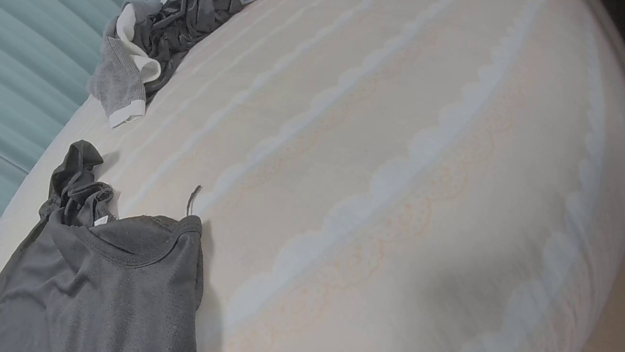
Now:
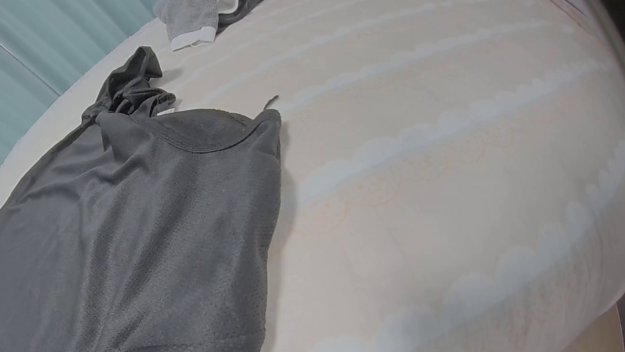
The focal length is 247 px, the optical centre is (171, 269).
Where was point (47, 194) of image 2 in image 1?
[21, 297]
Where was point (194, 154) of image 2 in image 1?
[130, 269]
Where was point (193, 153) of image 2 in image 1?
[129, 268]
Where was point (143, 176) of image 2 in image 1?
[92, 291]
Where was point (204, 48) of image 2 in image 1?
[138, 124]
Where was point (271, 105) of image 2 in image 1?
[193, 202]
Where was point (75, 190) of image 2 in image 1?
[42, 299]
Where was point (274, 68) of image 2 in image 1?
[197, 146]
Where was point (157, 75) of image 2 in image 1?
[98, 162]
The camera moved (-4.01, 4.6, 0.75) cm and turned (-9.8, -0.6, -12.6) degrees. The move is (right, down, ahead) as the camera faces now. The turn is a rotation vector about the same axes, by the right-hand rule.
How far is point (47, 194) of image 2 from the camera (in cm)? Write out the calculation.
Match in image 1: (21, 297)
Lens distortion: too large to triangulate
Depth ≈ 33.5 cm
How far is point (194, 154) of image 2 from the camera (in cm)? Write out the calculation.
Match in image 1: (130, 269)
Lens distortion: too large to triangulate
Depth ≈ 16.8 cm
